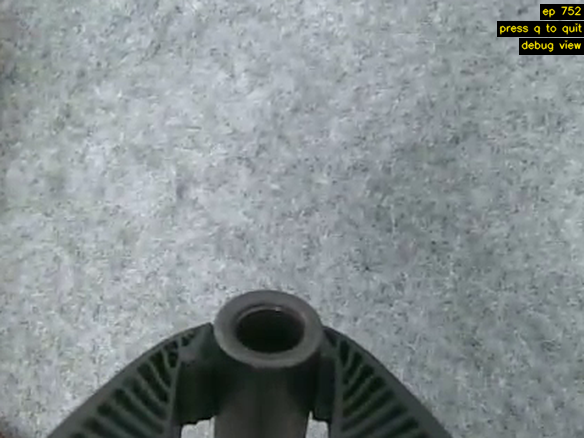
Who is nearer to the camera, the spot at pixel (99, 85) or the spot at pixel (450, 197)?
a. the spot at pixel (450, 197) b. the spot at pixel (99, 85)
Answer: a
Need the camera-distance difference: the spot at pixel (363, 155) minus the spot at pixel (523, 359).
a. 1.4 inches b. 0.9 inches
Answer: a
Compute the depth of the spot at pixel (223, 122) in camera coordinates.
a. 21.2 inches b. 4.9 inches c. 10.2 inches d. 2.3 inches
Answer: c
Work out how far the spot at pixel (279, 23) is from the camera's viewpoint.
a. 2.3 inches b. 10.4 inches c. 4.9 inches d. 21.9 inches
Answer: b
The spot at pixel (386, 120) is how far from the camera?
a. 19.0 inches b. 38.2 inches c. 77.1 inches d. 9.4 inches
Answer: d
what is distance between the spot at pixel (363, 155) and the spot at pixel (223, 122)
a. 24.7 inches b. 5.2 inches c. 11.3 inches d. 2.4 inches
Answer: d
